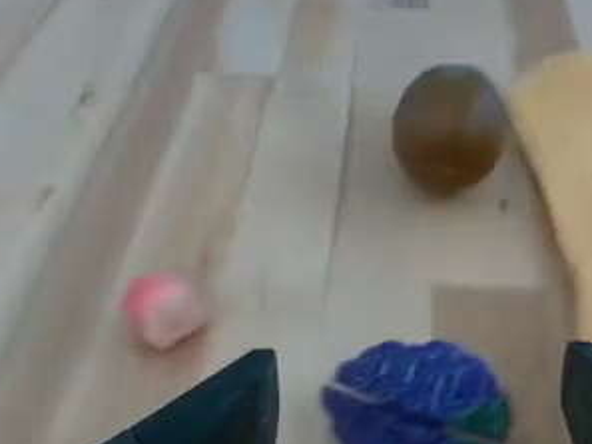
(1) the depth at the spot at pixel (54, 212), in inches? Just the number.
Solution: 12
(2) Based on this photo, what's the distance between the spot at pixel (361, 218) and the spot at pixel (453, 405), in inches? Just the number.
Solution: 5
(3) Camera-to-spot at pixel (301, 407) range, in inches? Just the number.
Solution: 9
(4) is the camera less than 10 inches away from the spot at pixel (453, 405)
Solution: yes
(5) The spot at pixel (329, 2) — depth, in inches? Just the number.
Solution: 17
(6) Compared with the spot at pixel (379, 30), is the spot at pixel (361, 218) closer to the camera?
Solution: yes
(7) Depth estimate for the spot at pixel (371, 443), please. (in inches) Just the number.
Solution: 7
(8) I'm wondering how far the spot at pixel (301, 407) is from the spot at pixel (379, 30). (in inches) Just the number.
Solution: 10
